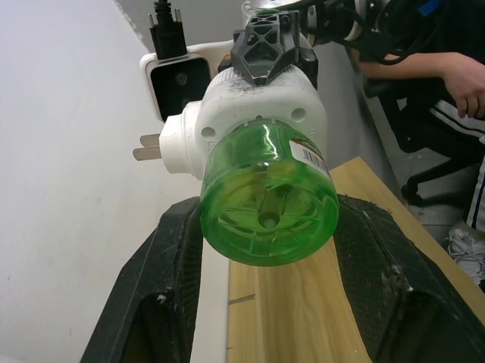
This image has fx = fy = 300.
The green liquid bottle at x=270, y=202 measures 1.5 in across.
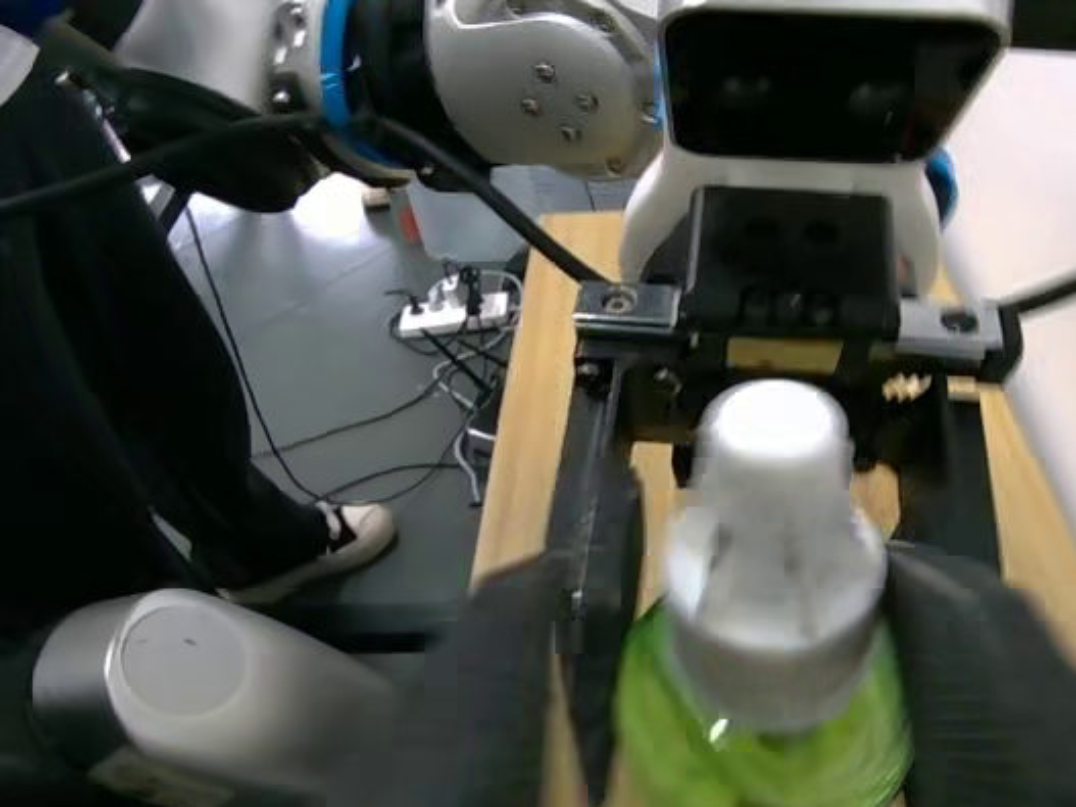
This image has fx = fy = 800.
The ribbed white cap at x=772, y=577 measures 1.0 in across.
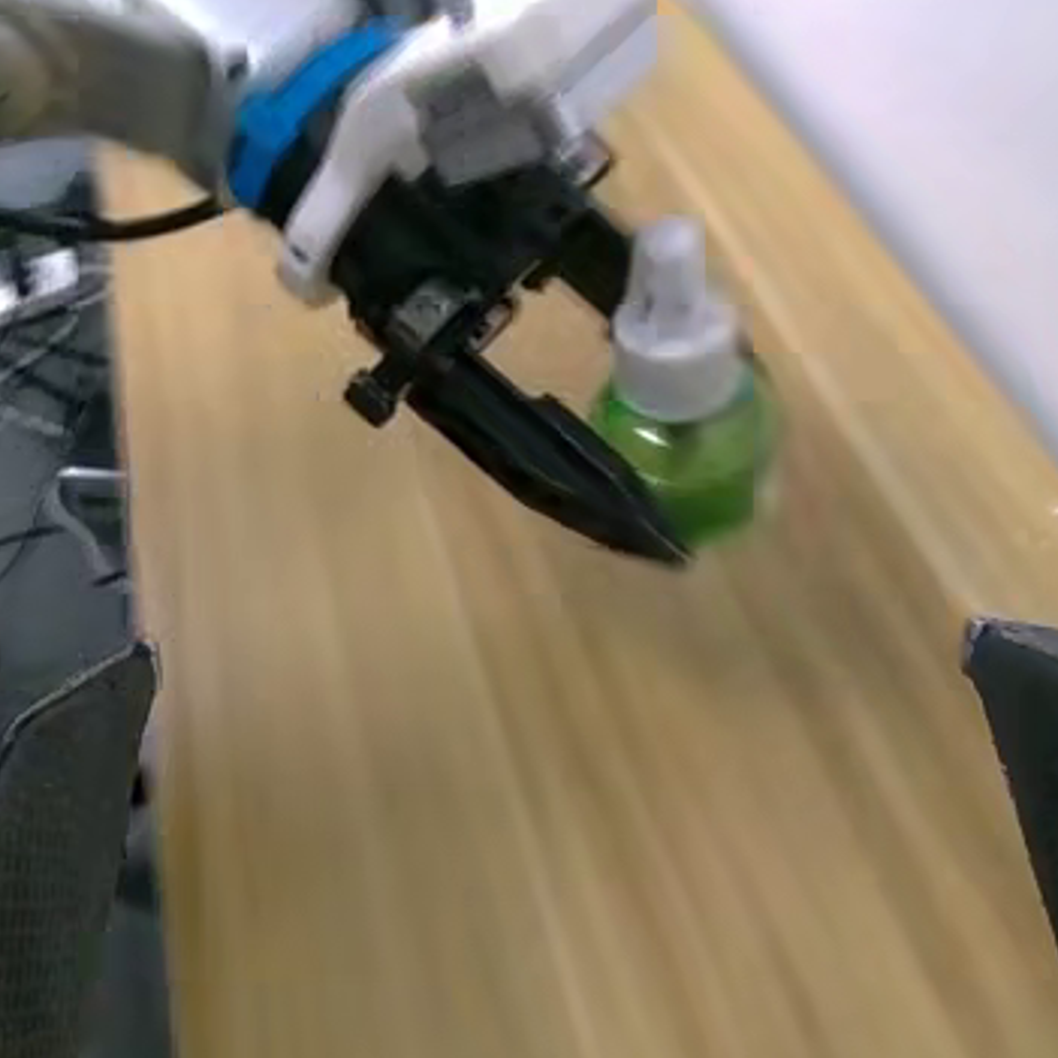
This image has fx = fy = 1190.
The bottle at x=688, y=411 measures 1.7 in across.
